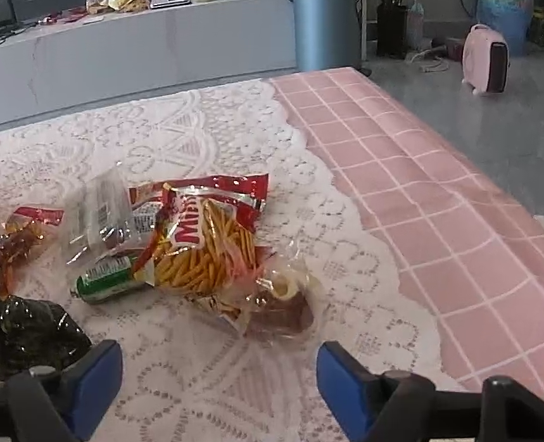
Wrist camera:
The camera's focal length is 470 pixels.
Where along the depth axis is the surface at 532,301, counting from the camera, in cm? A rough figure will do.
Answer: 28 cm.
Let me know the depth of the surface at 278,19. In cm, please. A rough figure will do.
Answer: 166 cm.
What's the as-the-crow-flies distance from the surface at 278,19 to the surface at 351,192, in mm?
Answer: 1456 mm.
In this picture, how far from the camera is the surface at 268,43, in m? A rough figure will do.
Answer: 1.71 m.
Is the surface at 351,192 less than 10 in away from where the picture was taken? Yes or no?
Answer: No.
